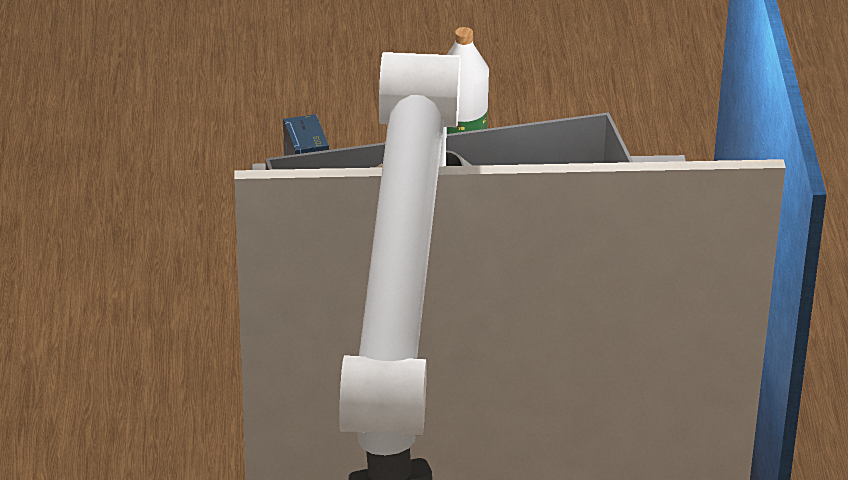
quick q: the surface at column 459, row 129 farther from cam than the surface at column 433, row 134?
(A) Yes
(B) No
(A) Yes
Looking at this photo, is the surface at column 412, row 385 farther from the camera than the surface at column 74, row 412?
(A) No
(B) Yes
(A) No
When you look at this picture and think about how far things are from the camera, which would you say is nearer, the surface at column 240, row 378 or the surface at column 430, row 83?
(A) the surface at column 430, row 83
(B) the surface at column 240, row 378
(A) the surface at column 430, row 83
